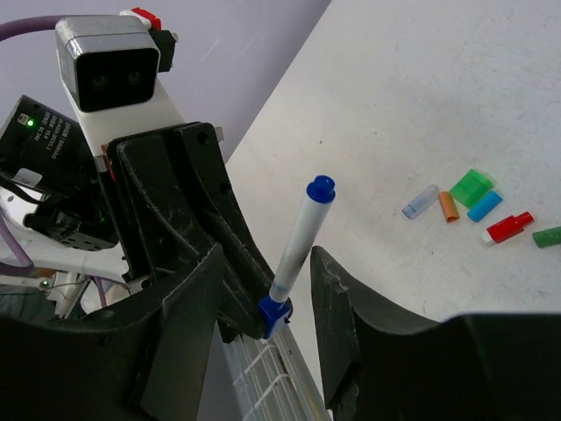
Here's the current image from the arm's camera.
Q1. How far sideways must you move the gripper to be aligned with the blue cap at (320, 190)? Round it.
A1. From here, 2 centimetres right.

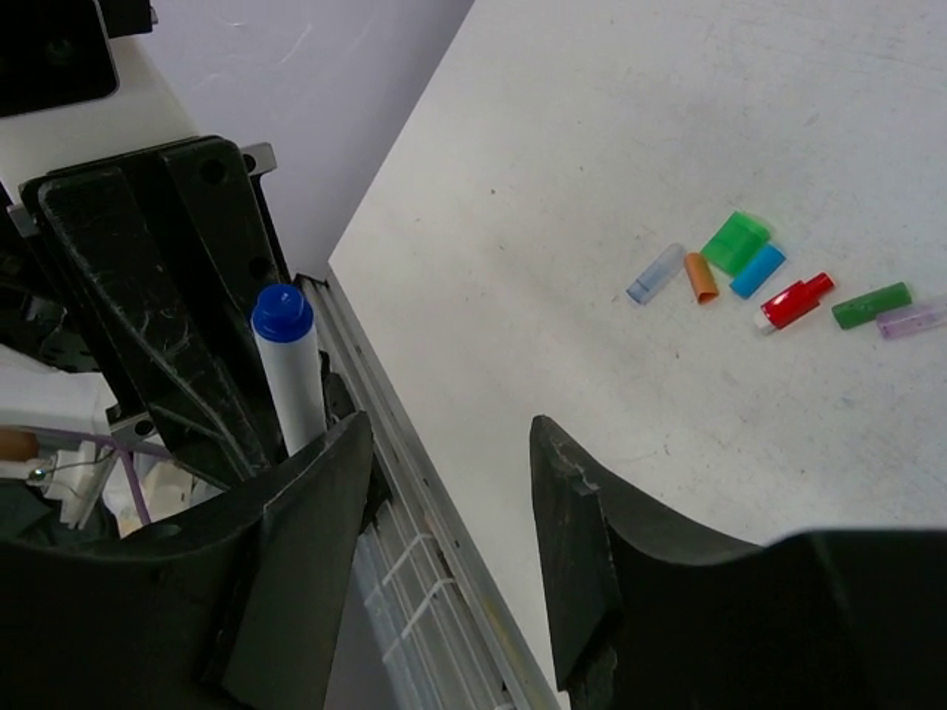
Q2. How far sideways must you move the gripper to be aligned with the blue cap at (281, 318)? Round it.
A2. From here, 2 centimetres left.

